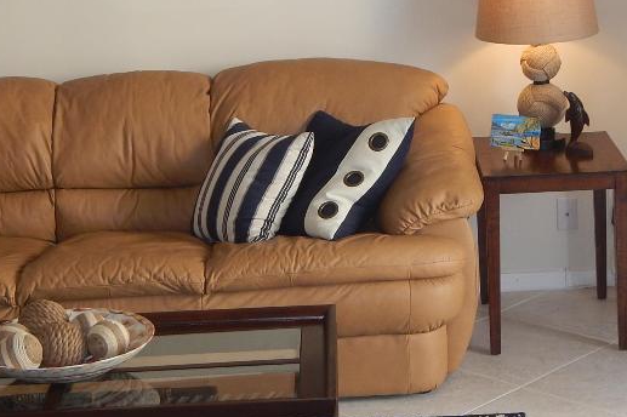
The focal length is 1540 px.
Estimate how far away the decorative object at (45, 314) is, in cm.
362.2
